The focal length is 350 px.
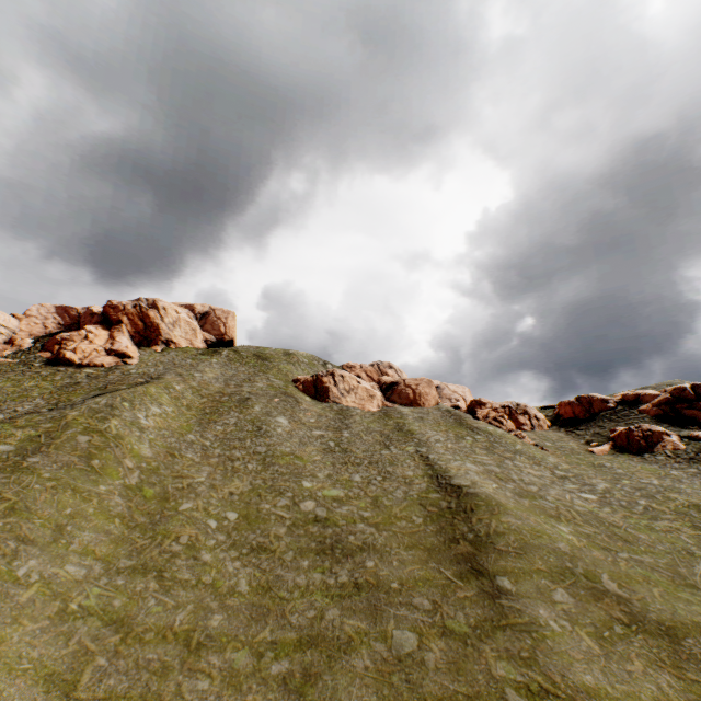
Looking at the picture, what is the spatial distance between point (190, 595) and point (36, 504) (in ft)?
36.6

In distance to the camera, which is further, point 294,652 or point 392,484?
point 392,484

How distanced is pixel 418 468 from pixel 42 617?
2733 cm

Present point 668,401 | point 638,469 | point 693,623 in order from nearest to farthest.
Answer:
point 693,623 → point 638,469 → point 668,401

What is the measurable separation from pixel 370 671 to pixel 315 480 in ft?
57.7

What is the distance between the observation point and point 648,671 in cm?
1434

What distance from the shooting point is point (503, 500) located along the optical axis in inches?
1068

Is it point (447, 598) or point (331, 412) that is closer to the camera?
point (447, 598)

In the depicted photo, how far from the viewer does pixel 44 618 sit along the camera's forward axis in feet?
49.7

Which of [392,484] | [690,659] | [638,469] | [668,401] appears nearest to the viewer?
[690,659]

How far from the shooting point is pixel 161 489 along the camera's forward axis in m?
27.3

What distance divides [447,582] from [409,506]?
8252 mm

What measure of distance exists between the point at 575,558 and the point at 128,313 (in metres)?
75.4

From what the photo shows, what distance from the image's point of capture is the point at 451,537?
23188mm

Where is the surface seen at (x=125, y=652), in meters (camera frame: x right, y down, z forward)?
(-9.53, 12.77, 14.84)

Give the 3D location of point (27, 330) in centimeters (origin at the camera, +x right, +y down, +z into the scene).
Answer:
(-5919, -372, 6431)

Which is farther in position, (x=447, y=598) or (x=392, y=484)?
(x=392, y=484)

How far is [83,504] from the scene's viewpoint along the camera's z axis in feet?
74.0

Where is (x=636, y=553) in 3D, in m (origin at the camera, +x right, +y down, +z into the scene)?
(18.27, 12.96, 22.36)

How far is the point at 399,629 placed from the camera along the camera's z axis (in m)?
16.5

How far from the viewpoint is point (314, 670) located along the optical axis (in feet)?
48.1

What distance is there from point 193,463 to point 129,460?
5.16 m

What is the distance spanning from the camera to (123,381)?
51750 mm
